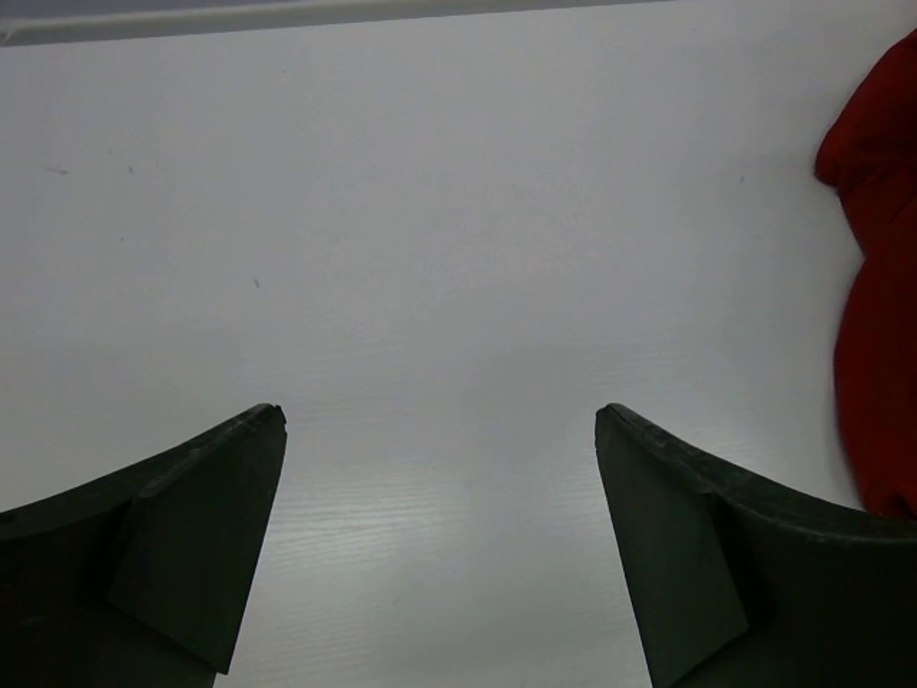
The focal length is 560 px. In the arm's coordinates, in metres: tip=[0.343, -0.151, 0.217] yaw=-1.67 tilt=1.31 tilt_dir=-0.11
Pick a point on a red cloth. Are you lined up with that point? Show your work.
Red cloth: at (867, 156)
Going straight down, the gripper lands at: (450, 516)
Offset right in the image: about 0.297 m
Offset up in the image: about 0.239 m
Image right, in the arm's axes = (cos(yaw), sin(yaw)) = (cos(-1.67), sin(-1.67)) = (-0.099, -0.995)
Image up, in the arm's axes = (-sin(yaw), cos(yaw)) = (0.995, -0.099)
Move = offset right * image right + offset up * image up = 0.297 * (-0.099, -0.995) + 0.239 * (0.995, -0.099) = (0.208, -0.319) m
Target = tip + move = (0.343, -0.151) + (0.208, -0.319) = (0.551, -0.470) m
Length of the move = sqrt(0.208^2 + (-0.319)^2) = 0.381 m
Lined up (within 0.02 m)? 0.381 >= 0.02, so no
